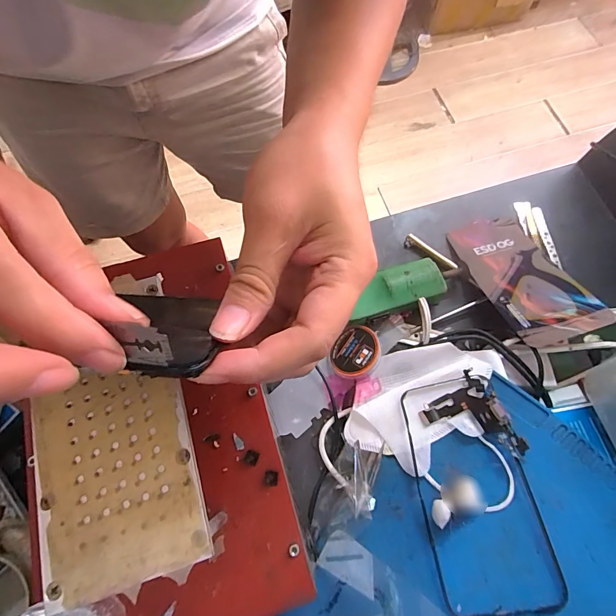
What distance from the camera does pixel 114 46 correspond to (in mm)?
293

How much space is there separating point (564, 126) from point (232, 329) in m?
1.840

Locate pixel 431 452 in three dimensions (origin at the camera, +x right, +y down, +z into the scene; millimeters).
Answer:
(97, 112, 296)

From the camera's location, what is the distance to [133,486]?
0.657ft

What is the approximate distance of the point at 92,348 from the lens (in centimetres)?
13.6

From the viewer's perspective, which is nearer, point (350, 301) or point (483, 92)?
point (350, 301)

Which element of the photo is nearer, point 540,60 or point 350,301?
point 350,301

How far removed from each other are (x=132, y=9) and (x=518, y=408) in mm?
403

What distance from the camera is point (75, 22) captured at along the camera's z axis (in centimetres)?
25.7

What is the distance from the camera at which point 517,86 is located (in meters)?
1.562

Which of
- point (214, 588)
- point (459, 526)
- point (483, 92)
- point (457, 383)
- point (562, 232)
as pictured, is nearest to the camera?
point (214, 588)

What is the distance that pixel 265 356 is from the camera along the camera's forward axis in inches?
6.39

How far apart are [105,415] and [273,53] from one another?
19.79 inches

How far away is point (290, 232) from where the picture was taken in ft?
0.596

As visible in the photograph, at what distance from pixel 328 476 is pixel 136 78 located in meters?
0.461

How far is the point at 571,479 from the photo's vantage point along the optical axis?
26.3 cm

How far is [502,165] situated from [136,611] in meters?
1.630

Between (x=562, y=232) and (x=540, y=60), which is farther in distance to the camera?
(x=540, y=60)

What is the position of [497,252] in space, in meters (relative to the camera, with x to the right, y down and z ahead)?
(0.194, -0.057, 0.383)

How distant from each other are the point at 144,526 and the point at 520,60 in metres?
2.096

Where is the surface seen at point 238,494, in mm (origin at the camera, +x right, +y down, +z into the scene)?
(-45, 121, 249)

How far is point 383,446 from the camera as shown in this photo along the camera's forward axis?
306 millimetres

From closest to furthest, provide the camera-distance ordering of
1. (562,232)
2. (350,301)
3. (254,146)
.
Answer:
1. (350,301)
2. (562,232)
3. (254,146)
